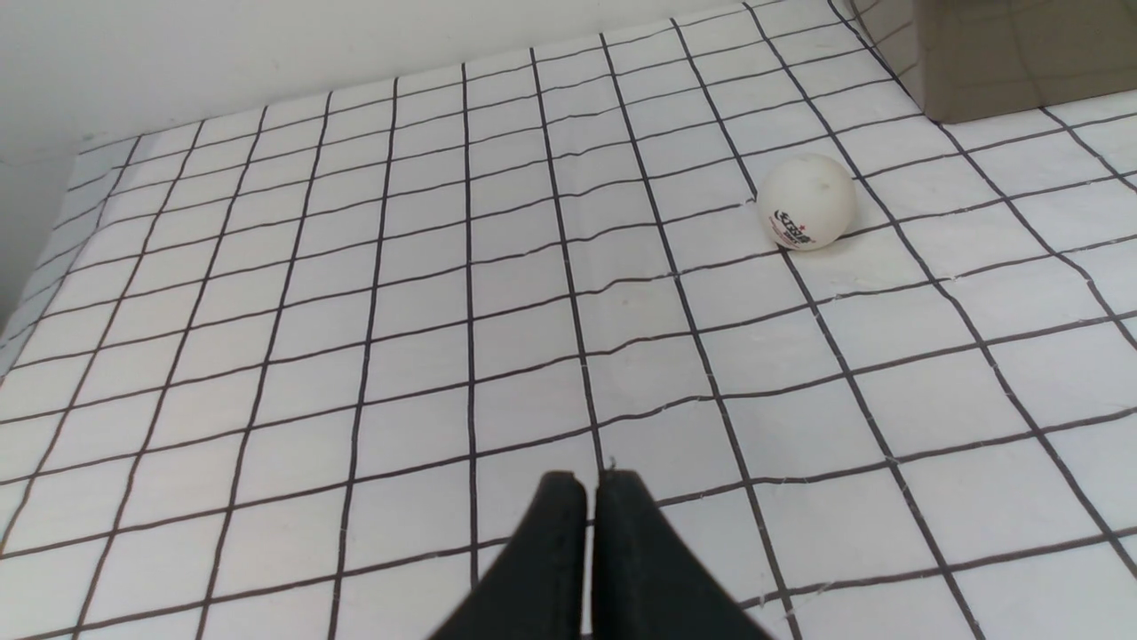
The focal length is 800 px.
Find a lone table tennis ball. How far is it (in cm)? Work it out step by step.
Position in the image: (807, 202)
Endpoints: (759, 218), (855, 186)
Span in the image = √((855 − 759)² + (218 − 186)²) = 101 px
Real span ≈ 3.9 cm
Depth = focal length × real span / span in the image = 800 × 3.9 / 101 = 30.9 cm
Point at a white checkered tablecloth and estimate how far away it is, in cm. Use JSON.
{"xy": [355, 356], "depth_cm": 34.8}
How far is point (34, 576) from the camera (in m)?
0.290
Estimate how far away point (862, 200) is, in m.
0.360
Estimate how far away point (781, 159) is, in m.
0.395
